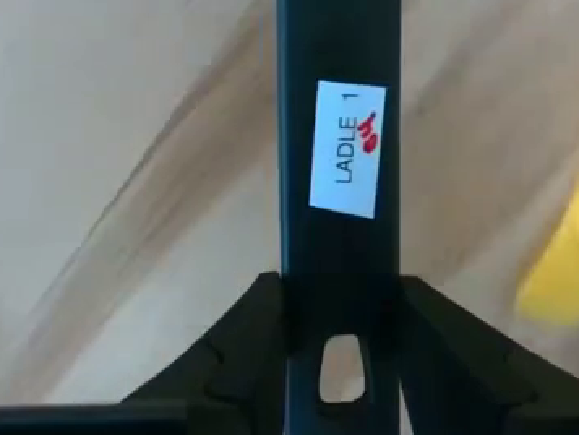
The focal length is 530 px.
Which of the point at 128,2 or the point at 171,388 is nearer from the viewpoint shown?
the point at 171,388

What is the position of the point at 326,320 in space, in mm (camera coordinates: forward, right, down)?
(96, 7, 19)

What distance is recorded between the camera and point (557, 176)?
0.438 feet

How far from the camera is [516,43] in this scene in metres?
0.119

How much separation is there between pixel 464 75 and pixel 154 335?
0.336ft

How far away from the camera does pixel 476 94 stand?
0.123 metres

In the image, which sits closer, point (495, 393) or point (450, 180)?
point (495, 393)

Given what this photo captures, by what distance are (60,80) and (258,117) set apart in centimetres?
4.4

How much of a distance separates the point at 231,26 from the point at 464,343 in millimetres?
79

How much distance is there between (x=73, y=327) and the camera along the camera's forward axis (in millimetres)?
138

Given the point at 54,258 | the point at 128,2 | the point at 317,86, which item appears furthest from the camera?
the point at 54,258

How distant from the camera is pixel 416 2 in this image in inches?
4.48

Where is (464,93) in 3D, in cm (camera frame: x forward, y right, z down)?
(12.3, 4.1, -2.9)

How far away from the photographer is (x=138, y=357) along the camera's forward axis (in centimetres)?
14.4

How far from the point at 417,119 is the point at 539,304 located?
6.5 centimetres

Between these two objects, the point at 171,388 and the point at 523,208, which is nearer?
the point at 171,388

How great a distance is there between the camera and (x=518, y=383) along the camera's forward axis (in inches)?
2.50

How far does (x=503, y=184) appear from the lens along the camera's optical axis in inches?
5.24

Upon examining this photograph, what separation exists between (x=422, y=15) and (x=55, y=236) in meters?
0.100

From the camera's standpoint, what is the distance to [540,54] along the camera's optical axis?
12.1 cm

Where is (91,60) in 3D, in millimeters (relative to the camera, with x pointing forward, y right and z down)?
(113, -43, -34)

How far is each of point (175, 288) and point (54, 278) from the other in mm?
30

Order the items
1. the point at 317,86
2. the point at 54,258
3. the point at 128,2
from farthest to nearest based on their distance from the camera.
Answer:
the point at 54,258
the point at 128,2
the point at 317,86
